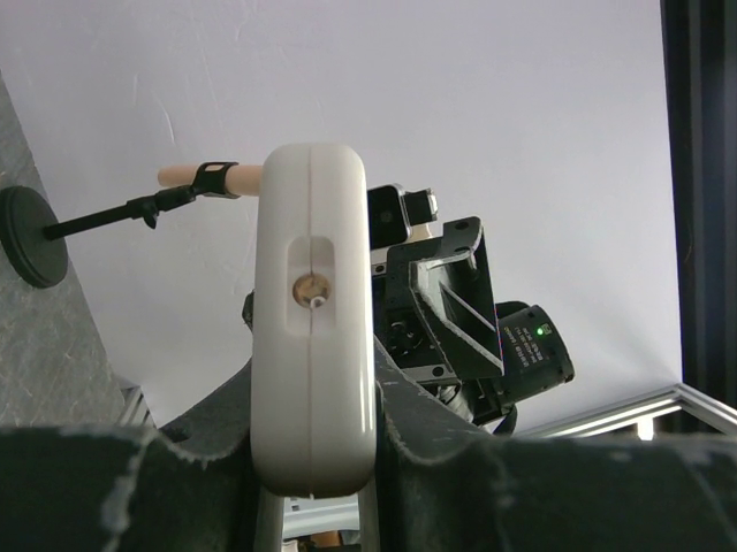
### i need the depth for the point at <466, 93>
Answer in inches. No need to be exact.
30 in.

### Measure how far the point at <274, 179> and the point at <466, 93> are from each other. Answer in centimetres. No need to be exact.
75 cm.

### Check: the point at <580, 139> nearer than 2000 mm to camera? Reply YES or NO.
YES.

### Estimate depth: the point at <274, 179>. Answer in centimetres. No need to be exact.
8 cm.

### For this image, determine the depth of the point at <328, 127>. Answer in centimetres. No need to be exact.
72 cm.

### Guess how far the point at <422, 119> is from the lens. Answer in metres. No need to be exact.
0.75 m.

